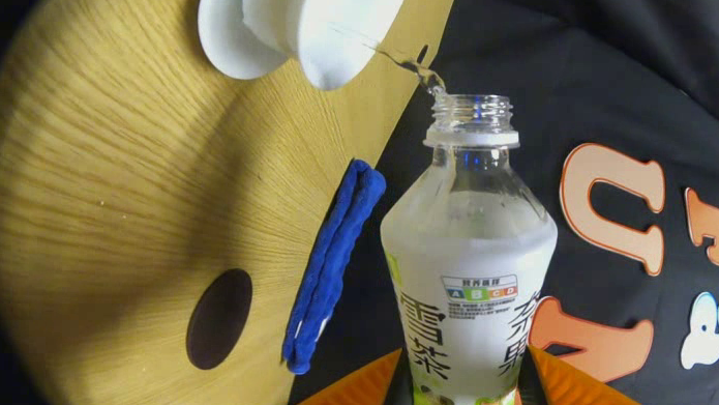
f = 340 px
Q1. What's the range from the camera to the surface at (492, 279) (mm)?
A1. approx. 81 millimetres

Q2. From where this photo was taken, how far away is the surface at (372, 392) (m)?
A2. approx. 0.106 metres

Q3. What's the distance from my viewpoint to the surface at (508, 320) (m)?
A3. approx. 0.089 metres

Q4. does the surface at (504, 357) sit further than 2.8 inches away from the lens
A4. yep

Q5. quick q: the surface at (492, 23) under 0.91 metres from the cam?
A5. yep

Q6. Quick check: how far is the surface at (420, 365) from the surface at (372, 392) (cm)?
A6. approx. 2.2 centimetres

